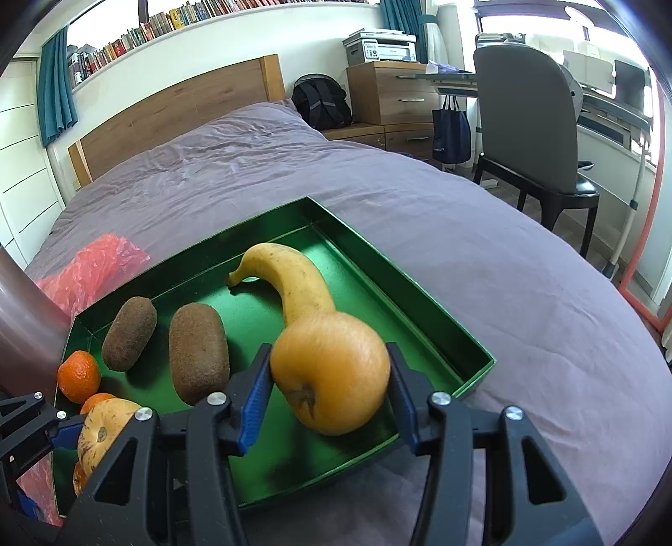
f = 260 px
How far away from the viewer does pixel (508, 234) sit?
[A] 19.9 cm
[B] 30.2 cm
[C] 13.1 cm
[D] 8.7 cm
A
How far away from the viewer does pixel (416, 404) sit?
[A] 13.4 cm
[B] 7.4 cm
B
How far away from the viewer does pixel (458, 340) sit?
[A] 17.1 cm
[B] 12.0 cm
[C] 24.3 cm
B
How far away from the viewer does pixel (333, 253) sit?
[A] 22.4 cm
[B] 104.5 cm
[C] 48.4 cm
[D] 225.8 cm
A
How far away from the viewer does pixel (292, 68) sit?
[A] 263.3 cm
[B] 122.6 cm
B
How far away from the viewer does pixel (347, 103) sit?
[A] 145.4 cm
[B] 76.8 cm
A
